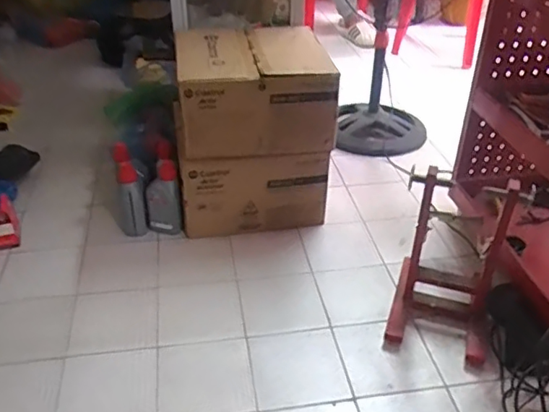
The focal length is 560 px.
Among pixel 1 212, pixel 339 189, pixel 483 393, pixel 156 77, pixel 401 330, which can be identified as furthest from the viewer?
pixel 156 77

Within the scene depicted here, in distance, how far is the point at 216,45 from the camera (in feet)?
5.24

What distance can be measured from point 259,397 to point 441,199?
0.83 m

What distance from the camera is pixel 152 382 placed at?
3.922 feet

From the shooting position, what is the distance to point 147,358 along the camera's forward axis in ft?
4.13

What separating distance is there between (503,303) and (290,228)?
62.7 cm

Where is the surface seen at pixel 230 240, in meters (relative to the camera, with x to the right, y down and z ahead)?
(-0.129, 0.100, 1.624)

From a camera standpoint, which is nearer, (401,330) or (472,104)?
(401,330)

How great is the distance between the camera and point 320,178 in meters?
1.63

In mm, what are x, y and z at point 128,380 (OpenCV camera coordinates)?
(-312, 372, 1193)

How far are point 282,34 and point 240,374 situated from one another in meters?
0.94

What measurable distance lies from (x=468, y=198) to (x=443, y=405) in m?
0.73

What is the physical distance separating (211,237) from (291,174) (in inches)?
11.59

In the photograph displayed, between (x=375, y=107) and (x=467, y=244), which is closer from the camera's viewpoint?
(x=467, y=244)

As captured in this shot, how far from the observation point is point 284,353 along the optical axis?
4.180 feet

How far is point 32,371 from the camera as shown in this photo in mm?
1210

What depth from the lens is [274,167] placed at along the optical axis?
1.56m

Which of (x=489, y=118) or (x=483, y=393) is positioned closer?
(x=483, y=393)

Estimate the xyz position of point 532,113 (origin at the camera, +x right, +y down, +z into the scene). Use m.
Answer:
(0.702, -0.253, 1.527)

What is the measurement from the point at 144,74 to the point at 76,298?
994mm

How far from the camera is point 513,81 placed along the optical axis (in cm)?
156.2

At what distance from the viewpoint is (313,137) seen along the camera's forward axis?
60.95 inches

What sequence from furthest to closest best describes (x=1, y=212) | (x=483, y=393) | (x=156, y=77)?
(x=156, y=77), (x=1, y=212), (x=483, y=393)
